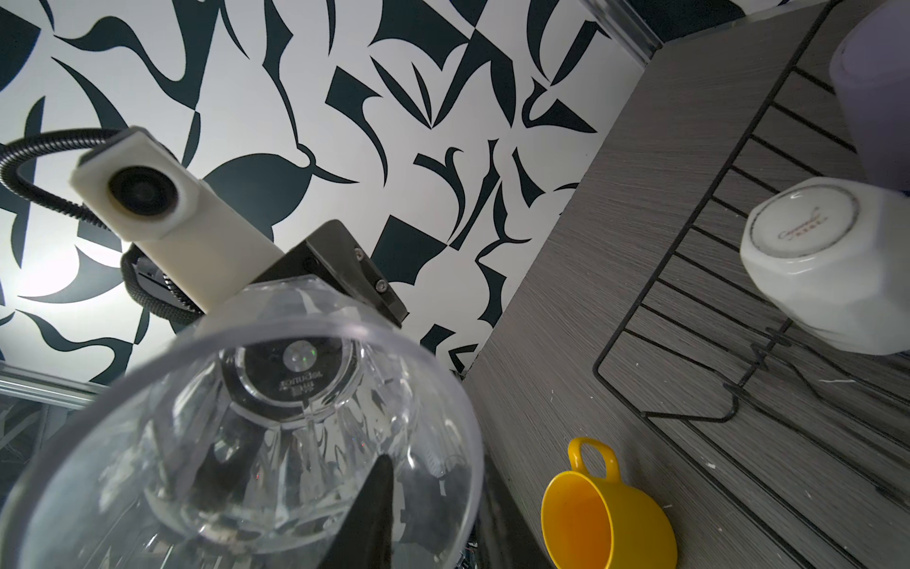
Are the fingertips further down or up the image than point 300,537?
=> up
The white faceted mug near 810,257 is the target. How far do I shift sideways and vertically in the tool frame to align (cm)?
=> 20.7 cm to the right; 2.2 cm up
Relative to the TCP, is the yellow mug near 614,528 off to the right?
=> yes
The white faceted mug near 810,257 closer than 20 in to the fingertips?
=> yes
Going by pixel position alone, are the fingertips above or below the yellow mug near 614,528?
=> above
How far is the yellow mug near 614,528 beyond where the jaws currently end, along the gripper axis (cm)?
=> 8.5 cm
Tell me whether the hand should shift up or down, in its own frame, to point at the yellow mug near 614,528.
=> down
